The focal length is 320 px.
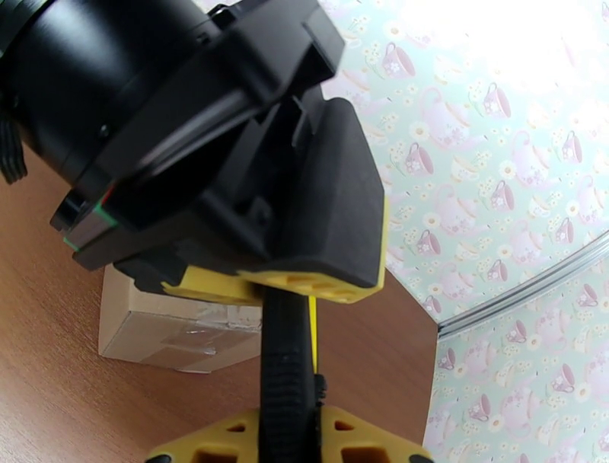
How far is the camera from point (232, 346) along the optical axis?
0.24 meters

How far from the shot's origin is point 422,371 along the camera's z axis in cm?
59.8

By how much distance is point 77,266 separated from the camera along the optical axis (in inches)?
11.48

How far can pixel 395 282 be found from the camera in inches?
26.50

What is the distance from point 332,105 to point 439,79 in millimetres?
502

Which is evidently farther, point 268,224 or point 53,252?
point 53,252

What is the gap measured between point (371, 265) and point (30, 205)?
0.39 metres

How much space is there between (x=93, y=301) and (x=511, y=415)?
0.71m

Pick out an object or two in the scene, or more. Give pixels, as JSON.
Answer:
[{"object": "black-and-yellow utility knife", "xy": [285, 365]}]

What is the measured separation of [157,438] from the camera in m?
0.26

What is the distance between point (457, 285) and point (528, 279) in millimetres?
193

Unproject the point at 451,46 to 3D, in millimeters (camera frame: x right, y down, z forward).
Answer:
(265, -348, 391)

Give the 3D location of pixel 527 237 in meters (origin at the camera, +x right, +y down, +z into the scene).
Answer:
(0.503, -0.035, 0.543)

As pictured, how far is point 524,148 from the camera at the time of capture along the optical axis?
1.454ft

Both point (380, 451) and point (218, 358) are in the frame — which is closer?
point (380, 451)

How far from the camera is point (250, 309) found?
21.7 cm

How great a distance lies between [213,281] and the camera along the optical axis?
3.81 inches

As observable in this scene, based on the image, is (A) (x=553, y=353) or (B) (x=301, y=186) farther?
(A) (x=553, y=353)
